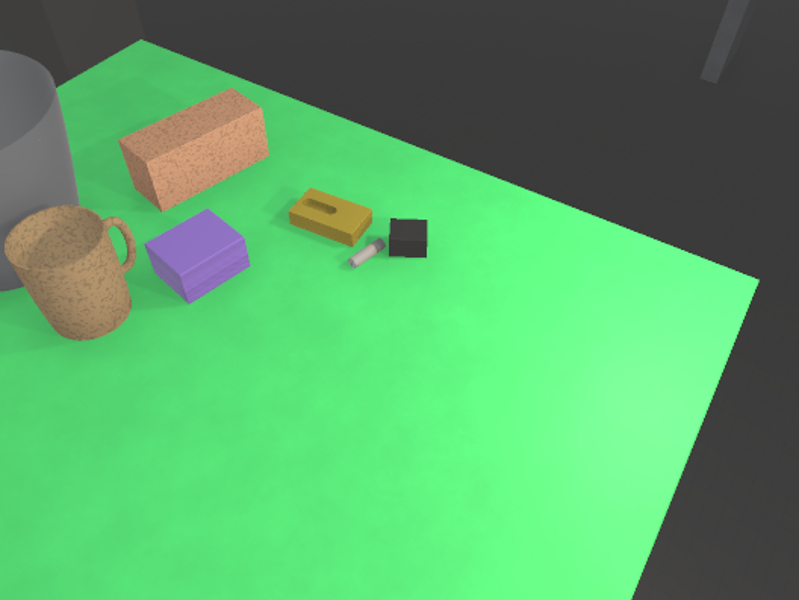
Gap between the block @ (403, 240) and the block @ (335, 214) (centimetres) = 3.2 cm
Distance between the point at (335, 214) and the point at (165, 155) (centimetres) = 21.7 cm
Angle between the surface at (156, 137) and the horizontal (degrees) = 0 deg
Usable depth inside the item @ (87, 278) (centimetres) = 10.8 cm
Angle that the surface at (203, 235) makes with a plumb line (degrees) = 90 deg
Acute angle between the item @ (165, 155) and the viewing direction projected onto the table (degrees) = 45 deg
